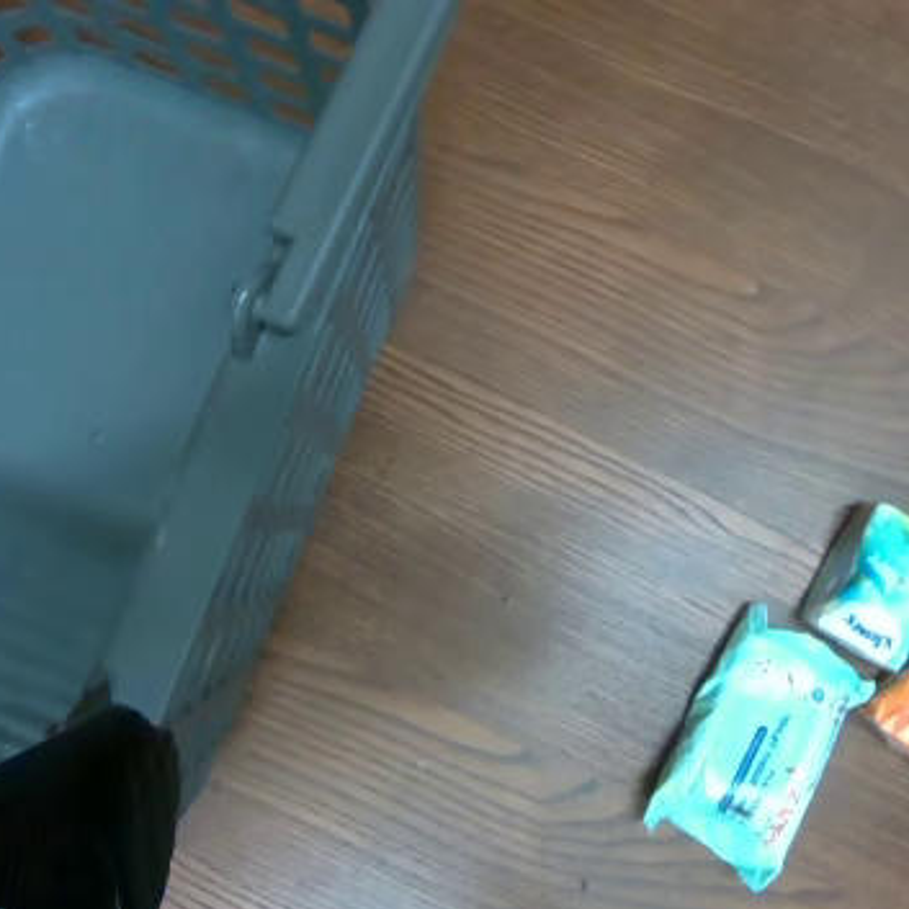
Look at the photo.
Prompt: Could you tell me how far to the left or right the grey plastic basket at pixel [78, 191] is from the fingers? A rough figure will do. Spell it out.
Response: left twenty-five centimetres

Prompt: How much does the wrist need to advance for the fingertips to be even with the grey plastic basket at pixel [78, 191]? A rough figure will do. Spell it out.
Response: thirty-seven centimetres

